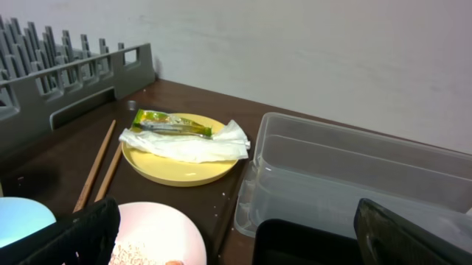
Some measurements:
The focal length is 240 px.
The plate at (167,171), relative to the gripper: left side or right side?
left

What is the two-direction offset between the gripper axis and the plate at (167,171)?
9.7 cm to the left / 12.6 cm down

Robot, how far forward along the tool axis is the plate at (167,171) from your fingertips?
21.8 cm

